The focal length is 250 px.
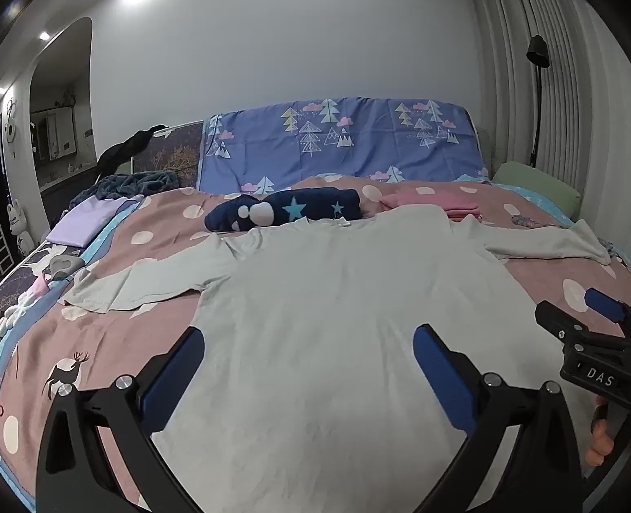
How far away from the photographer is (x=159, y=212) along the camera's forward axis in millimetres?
675

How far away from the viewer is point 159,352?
24.4 cm

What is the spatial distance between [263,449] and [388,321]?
0.189 m

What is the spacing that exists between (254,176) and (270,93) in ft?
1.669

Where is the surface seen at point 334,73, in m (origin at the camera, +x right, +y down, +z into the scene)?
(0.109, -1.007, 1.120)

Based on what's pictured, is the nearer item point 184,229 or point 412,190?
point 184,229

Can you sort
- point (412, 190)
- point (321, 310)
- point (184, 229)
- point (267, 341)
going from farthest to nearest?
1. point (412, 190)
2. point (184, 229)
3. point (321, 310)
4. point (267, 341)

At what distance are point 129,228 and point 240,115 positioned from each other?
83.6cm

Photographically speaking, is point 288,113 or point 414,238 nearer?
point 414,238

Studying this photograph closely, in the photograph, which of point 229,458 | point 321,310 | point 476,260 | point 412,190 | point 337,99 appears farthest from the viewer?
point 337,99

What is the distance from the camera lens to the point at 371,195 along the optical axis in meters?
0.757

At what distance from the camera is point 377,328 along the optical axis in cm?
26.7

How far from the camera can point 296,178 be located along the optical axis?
1.110 metres

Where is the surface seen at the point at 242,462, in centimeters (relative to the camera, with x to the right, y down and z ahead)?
(-5.6, 16.2, 14.2)

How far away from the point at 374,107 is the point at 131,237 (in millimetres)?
1212

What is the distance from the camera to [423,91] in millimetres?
1186

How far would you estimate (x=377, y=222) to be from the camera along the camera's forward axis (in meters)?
0.507

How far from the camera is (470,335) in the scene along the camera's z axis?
0.777 ft

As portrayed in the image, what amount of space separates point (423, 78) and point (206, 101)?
1.287 metres

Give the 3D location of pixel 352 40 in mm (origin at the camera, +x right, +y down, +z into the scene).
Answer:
(218, -1227, 1031)

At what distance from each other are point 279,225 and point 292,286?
26.5cm

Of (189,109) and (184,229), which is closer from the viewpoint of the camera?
(184,229)

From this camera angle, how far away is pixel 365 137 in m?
1.111
